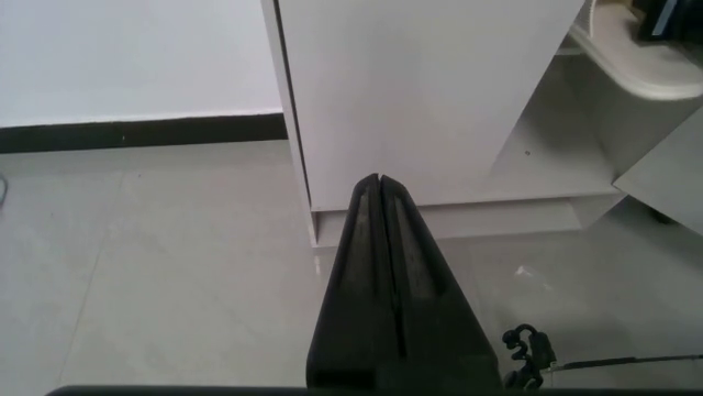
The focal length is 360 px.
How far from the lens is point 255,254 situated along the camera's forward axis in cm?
68.2

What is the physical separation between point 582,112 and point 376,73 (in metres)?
0.504

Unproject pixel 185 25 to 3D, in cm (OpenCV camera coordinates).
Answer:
(-27.3, -30.1, 59.9)

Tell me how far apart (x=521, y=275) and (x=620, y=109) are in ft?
1.063

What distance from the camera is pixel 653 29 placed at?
0.350 meters

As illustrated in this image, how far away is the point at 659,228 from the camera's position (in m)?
0.723

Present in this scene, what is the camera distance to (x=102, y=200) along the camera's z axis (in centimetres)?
73.6

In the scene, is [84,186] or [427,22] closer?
[427,22]

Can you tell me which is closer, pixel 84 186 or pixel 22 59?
pixel 22 59

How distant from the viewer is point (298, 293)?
0.647 m

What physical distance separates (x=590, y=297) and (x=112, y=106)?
0.992m

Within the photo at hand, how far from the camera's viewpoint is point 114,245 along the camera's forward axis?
2.253 ft

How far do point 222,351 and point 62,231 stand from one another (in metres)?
0.415

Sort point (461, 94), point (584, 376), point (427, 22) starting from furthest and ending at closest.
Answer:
point (584, 376)
point (461, 94)
point (427, 22)

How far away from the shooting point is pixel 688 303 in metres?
0.644

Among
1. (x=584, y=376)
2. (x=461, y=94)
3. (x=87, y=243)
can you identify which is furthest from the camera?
(x=87, y=243)

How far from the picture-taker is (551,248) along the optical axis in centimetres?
69.6

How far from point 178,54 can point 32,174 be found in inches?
17.43

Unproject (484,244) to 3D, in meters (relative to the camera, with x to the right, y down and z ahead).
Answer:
(0.270, 0.079, 0.700)

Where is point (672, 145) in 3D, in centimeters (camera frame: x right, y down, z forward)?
(45.7, -8.3, 49.4)

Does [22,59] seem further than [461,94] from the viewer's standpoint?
Yes

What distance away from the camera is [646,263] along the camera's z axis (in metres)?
0.681

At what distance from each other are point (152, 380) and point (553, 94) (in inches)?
33.88
